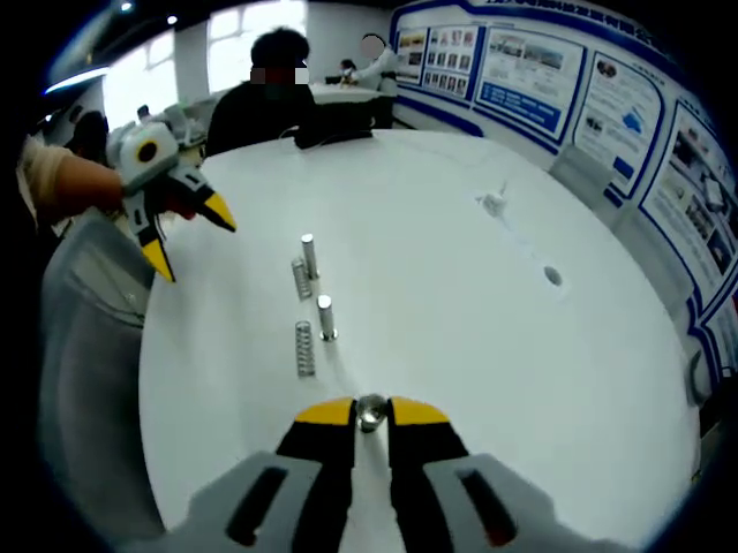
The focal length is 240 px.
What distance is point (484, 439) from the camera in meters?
0.173

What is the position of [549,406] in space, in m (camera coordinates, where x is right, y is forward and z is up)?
(0.195, 0.190, -0.134)

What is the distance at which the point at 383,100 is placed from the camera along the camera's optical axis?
190.4 centimetres

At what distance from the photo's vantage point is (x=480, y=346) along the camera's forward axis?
0.774 feet

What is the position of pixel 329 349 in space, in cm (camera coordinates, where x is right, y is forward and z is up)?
(-4.2, 22.3, -6.2)

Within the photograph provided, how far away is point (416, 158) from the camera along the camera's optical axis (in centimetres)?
54.5

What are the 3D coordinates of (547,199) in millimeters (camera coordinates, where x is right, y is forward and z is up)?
(487, 520, 238)

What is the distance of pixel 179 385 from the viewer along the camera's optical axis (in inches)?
6.84

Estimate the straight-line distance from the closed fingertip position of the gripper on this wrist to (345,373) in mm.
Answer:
91

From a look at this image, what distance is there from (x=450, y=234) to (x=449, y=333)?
0.171 meters

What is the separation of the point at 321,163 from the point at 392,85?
2.170 meters

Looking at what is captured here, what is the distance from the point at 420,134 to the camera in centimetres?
71.4

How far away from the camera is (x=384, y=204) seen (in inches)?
15.24

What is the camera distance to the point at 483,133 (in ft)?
6.841

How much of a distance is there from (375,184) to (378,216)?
0.104 meters

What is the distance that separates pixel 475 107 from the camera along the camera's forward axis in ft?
6.585

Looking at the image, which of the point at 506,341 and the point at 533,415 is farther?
the point at 506,341

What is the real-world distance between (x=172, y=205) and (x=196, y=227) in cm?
11.9

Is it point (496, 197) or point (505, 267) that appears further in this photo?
point (496, 197)

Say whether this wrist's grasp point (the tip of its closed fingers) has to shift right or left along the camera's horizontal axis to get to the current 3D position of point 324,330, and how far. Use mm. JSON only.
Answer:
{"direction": "left", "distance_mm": 48}

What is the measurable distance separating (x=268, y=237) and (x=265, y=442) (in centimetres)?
26.1

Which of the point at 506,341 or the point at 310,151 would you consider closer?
the point at 506,341

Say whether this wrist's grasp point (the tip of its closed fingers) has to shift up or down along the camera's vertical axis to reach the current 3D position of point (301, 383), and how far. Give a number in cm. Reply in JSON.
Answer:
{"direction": "down", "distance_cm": 2.7}

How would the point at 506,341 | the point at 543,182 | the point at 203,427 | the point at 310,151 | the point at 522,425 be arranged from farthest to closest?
the point at 543,182 > the point at 310,151 > the point at 506,341 > the point at 522,425 > the point at 203,427

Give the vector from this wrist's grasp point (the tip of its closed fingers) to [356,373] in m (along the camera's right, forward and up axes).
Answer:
(-0.019, 0.085, -0.019)

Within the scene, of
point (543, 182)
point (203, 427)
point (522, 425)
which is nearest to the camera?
point (203, 427)

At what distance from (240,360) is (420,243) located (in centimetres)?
26.6
